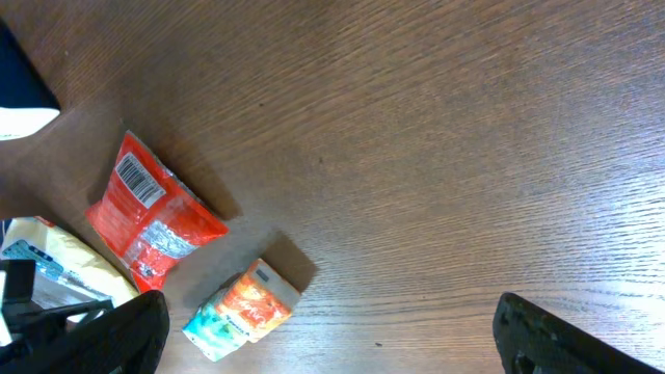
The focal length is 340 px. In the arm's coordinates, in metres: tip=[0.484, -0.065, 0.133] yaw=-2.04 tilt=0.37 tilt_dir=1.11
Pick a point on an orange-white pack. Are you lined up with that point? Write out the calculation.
Orange-white pack: pixel (151, 219)
Spot straight below the gripper: (411, 155)
Error right in the picture ≈ -0.204 m
Error up in the picture ≈ -0.074 m
Picture right, in the arm's axes = (cos(yaw), sin(yaw)) = (cos(-2.04), sin(-2.04)) = (-0.452, -0.892)
Picture up, in the arm's axes = (-sin(yaw), cos(yaw)) = (0.892, -0.452)
Move = error right × picture right + error up × picture up = -0.204 × (-0.452, -0.892) + (-0.074) × (0.892, -0.452) = (0.026, 0.215) m
Goal = tip + move = (0.484, -0.065) + (0.026, 0.215) = (0.510, 0.150) m
Length of the move = √(0.026² + 0.215²) = 0.217 m
Lined up (within 0.02 m)? 0.217 ≥ 0.02, so no
